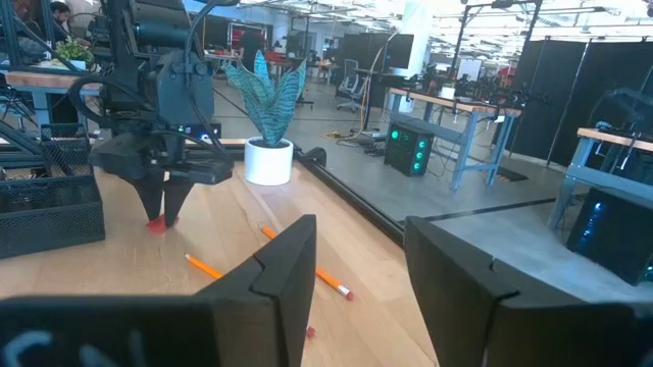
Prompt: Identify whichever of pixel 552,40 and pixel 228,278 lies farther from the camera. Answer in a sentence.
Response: That's pixel 552,40.

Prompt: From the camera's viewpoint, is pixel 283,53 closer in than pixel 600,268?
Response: No.

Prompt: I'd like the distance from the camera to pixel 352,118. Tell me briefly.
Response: 5.08 m.

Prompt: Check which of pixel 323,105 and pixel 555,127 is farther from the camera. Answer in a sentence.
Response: I think pixel 323,105.

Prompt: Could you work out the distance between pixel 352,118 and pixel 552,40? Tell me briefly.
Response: About 2.77 m.

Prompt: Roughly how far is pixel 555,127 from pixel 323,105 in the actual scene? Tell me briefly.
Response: About 3.17 m, straight-line.

